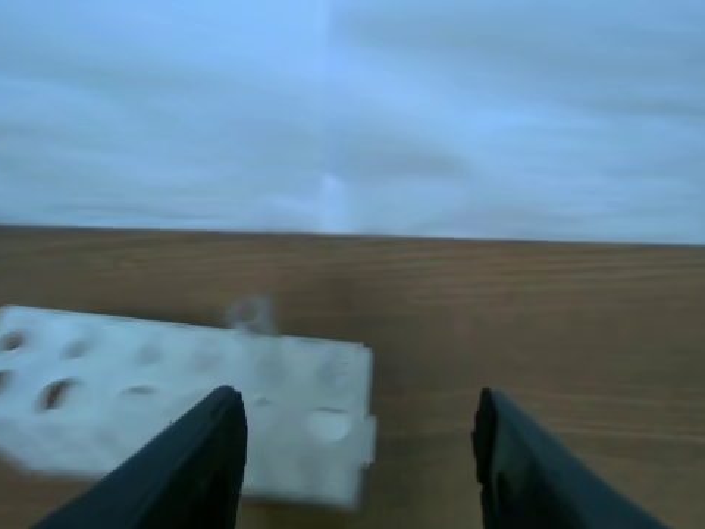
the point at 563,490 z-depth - 2.6in
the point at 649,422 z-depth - 12.3in
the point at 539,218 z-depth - 15.5in
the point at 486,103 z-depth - 12.4in
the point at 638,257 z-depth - 15.9in
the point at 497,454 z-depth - 3.4in
